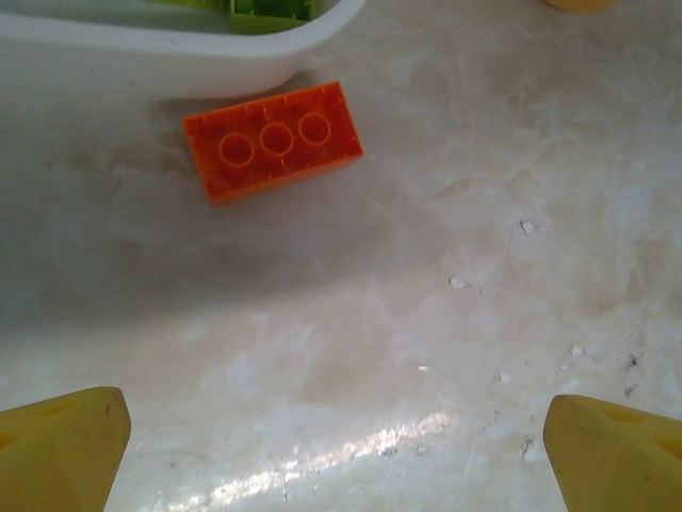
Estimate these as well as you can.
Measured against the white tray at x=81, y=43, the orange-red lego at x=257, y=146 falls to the right in the image.
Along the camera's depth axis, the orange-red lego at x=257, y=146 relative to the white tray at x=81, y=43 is farther.
